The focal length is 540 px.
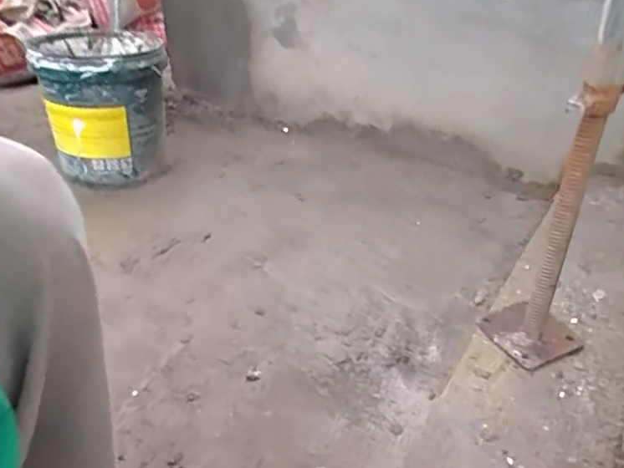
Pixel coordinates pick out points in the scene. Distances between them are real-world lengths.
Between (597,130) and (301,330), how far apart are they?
0.53 m

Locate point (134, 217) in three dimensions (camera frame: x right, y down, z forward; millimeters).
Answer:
(-411, -37, 1278)

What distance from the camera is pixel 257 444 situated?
705mm

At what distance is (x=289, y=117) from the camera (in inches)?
70.16

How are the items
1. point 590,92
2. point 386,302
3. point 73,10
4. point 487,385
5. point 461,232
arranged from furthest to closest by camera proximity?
1. point 73,10
2. point 461,232
3. point 386,302
4. point 487,385
5. point 590,92

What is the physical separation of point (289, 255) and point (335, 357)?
1.063 feet

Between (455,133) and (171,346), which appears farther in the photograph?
(455,133)

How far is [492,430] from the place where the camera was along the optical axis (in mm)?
635

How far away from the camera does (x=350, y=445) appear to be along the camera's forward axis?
70.6 cm

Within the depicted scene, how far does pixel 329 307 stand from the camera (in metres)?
0.97

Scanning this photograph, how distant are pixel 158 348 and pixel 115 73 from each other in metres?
0.66

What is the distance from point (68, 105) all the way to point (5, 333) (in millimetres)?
1044

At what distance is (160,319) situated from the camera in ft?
3.04

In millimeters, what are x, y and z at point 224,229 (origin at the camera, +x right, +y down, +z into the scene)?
(-200, -10, 1259)

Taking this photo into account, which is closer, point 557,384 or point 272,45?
point 557,384

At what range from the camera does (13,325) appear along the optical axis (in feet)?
1.07

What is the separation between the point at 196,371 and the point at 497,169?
946mm

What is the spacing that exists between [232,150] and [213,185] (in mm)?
172

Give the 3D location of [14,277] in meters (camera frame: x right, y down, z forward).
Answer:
(-0.168, 0.025, 0.312)

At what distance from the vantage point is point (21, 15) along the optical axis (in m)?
1.96

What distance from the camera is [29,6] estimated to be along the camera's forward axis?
2013 mm

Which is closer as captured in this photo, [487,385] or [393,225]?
[487,385]

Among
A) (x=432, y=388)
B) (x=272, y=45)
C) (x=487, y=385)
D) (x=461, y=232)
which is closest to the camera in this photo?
(x=487, y=385)
